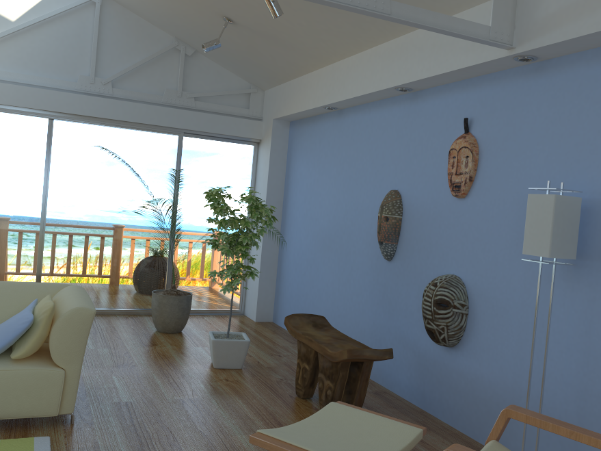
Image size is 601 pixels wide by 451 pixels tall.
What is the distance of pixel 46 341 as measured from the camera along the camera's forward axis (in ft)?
12.4

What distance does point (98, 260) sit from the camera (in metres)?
6.27

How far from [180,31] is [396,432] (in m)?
4.92

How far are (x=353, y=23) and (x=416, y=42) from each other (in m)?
0.55

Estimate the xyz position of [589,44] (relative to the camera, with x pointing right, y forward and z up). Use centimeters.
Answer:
(142, 294, 88)

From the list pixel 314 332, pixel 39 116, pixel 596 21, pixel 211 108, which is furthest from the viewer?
pixel 211 108

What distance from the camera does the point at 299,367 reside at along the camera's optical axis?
4.15 metres

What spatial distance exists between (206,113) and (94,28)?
1.37 meters

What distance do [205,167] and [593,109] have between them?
449 centimetres

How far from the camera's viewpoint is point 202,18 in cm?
560

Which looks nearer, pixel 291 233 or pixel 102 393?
pixel 102 393

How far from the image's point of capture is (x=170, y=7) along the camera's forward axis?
5685 mm

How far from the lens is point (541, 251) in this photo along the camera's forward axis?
289 cm

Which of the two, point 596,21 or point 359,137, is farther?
point 359,137

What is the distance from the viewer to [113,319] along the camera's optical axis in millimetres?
6083

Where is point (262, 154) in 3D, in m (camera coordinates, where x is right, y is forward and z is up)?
(-0.42, 6.75, 0.79)

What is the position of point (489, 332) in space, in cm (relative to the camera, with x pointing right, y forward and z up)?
(111, 354, -63)

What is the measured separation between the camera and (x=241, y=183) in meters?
6.88

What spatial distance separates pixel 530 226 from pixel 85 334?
2.39 metres

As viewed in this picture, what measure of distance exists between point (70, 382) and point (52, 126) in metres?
3.50

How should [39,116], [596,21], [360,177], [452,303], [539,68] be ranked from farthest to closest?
[39,116] → [360,177] → [452,303] → [539,68] → [596,21]

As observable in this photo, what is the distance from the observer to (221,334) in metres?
4.84
